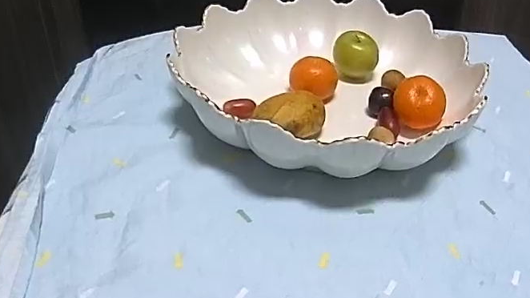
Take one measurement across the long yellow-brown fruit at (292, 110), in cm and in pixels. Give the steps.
Actual size ≈ 5.1 cm
Edge pixels: (265, 100), (324, 123)
Apparent size = √((324 − 265)² + (123 − 100)²) = 63 px
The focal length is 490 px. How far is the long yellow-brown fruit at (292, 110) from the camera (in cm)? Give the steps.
Distance from the camera = focal length × actual size / apparent size = 490 × 5.1 / 63 = 39.7 cm
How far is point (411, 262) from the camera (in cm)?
30.7
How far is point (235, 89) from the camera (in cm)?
46.9
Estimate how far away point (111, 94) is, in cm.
48.7
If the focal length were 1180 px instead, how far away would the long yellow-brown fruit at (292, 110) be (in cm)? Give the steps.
Distance from the camera = focal length × actual size / apparent size = 1180 × 5.1 / 63 = 95.5 cm
